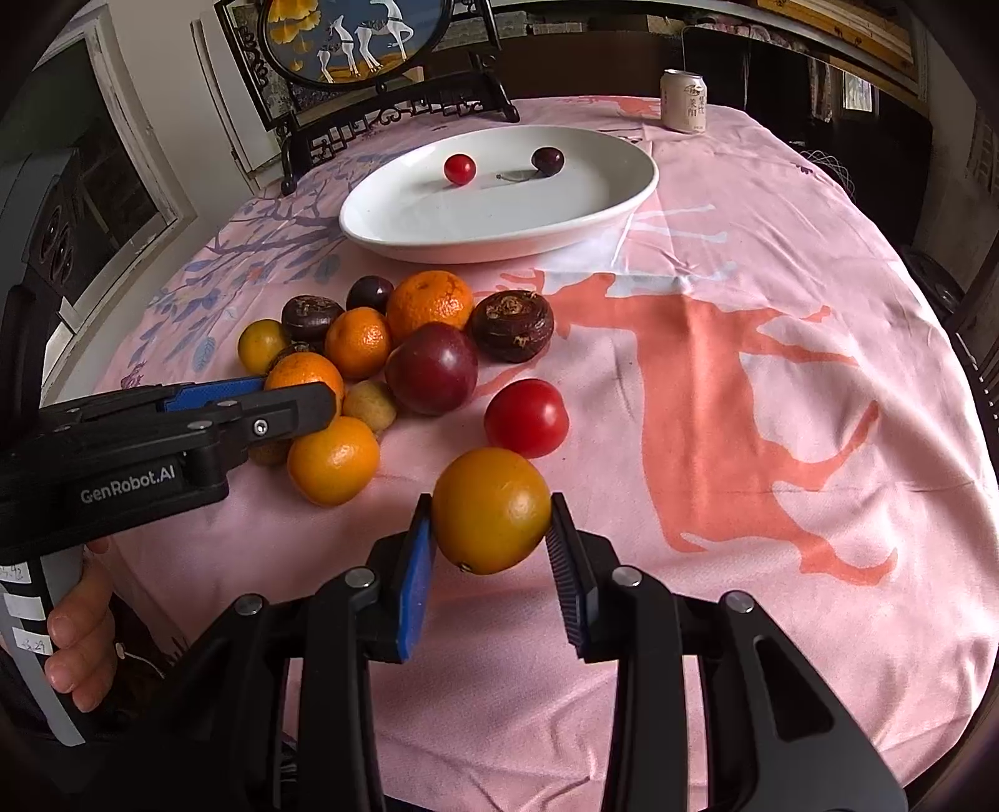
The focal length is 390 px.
Q: As the camera sees it, on which side, right or left, is the yellow fruit at (261, 339) free to be touched without a sideways swipe also catching the orange at (491, 508)?
A: left
Q: First claim: the orange at (491, 508) is closer to the camera than the yellow fruit at (261, 339). Second claim: the yellow fruit at (261, 339) is closer to the camera than the orange at (491, 508). Which should be accepted, the second claim or the first claim?
A: the first claim
Q: Was the camera aimed too far left to have the yellow fruit at (261, 339) centred?
A: no
